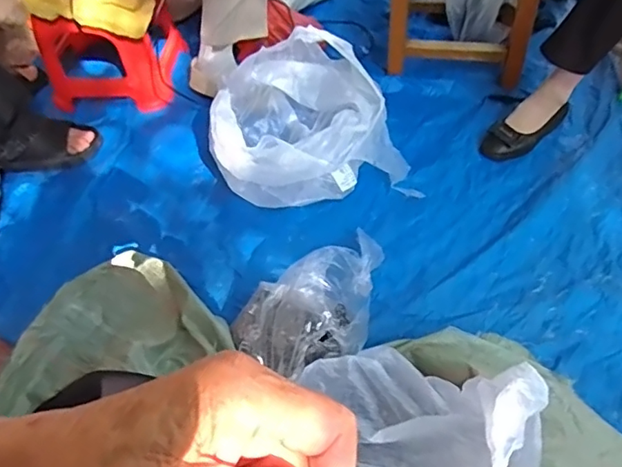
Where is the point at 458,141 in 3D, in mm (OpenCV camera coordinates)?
(324, -197, 1176)

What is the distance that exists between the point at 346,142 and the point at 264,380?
945mm

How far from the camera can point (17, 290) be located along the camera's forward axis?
1030 mm

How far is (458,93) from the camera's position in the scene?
1282 mm

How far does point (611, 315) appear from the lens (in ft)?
2.890

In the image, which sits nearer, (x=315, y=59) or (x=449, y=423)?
(x=449, y=423)

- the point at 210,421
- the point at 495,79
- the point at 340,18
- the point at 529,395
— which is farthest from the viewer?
the point at 340,18

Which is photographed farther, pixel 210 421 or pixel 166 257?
pixel 166 257

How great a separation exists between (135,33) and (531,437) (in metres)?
1.080

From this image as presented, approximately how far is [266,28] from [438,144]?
0.495 meters

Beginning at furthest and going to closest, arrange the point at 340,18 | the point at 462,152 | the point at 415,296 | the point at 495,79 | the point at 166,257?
the point at 340,18
the point at 495,79
the point at 462,152
the point at 166,257
the point at 415,296

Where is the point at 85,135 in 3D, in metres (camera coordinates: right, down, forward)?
(-0.511, -0.221, 1.240)

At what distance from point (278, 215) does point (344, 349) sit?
376 mm

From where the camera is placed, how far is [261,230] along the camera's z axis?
42.15 inches

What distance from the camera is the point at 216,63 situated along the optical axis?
51.10 inches

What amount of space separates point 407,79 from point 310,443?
123.7 cm

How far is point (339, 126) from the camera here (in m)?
1.079

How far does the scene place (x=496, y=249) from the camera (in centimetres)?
99.0

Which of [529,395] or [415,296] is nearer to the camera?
[529,395]

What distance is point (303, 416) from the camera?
17.4 centimetres

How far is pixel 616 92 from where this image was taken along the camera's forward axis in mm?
1240

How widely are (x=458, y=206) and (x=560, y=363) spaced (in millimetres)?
366

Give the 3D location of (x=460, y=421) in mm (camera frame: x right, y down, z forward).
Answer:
(156, 196, 541)
